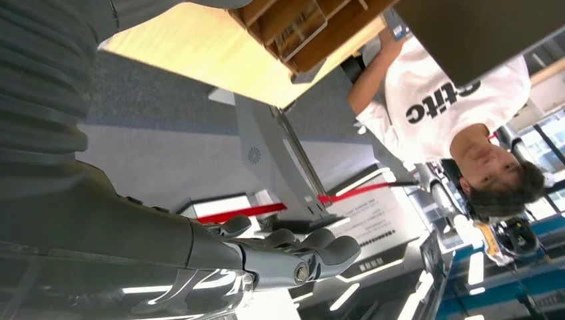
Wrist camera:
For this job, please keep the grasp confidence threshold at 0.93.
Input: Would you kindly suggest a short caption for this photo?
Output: Upside-down workspace seen from a robot's wrist
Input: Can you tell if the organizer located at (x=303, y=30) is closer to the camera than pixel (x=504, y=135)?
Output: yes
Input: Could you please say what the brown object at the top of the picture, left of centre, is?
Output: It is a brown organizer with several compartments, resting on a light wooden surface.
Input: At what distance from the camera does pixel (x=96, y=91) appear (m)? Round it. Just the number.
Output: 1.5
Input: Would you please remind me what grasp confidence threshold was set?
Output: 0.93
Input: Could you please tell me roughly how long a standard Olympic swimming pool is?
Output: 50 metres
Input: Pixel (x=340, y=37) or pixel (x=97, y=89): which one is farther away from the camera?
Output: pixel (x=97, y=89)
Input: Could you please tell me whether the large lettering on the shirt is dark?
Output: Yes, it is dark.
